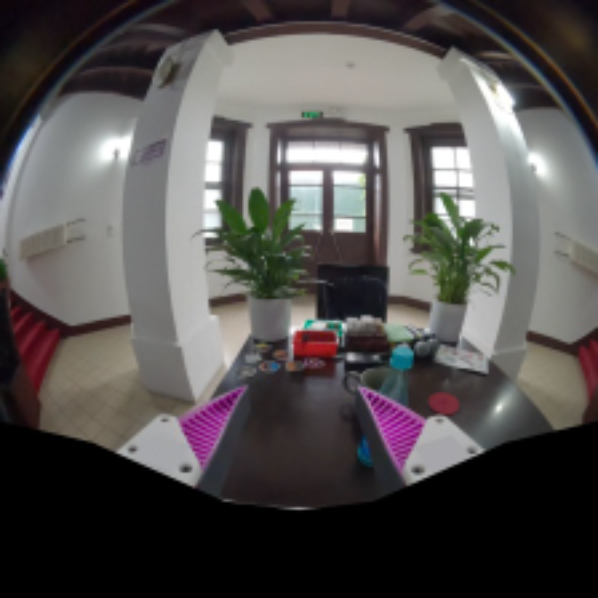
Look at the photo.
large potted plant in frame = Yep.
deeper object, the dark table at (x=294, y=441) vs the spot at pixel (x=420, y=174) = The spot at pixel (x=420, y=174).
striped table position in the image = Striped table not found.
